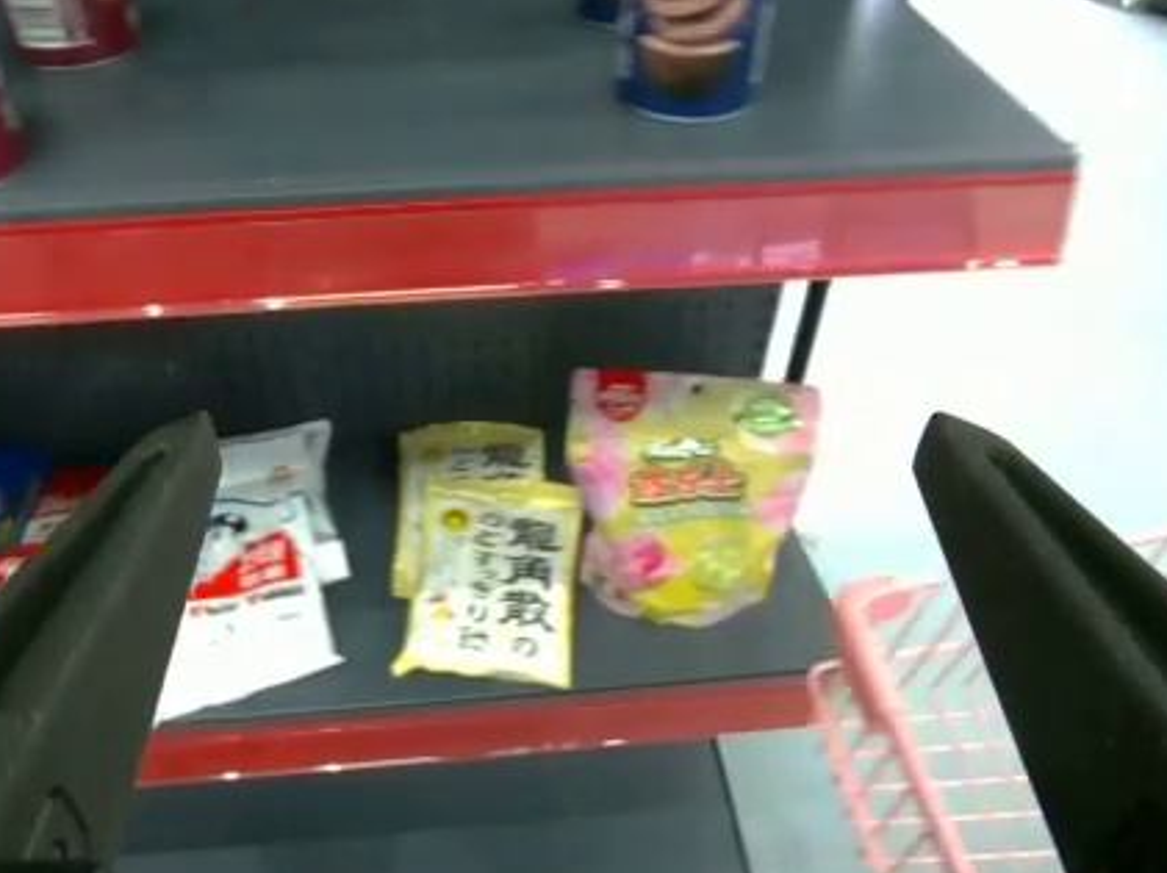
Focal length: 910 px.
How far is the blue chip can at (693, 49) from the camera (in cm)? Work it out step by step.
Real size ≈ 6.3 cm
Edges: (622, 49), (766, 49)
Size in pixels = 766 - 622 = 144 px
Distance from the camera = focal length × real size / size in pixels = 910 × 6.3 / 144 = 39.8 cm
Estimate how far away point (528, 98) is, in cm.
43.2
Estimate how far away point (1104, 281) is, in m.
2.035
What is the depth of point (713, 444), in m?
0.636
